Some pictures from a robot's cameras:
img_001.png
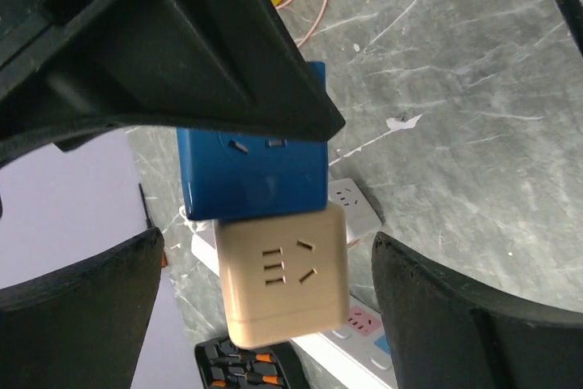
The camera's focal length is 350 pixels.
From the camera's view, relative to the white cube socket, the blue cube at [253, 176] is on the left.
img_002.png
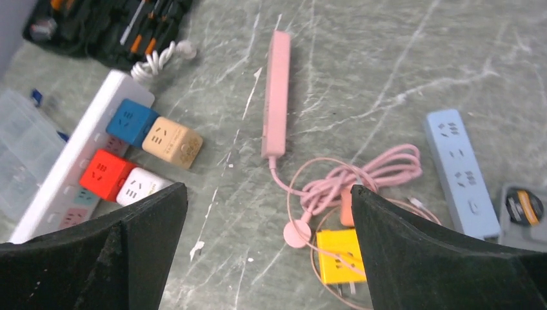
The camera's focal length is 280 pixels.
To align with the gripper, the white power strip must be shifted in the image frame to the right.
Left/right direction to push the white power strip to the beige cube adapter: right.
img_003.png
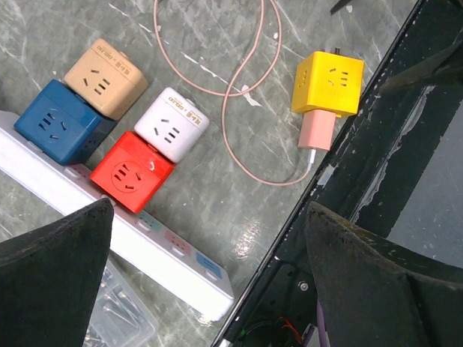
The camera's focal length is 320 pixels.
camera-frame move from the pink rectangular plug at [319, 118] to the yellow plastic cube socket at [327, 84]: 0.01m to the right, 0.04m up and 0.01m back
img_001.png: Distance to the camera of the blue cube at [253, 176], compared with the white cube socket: closer.
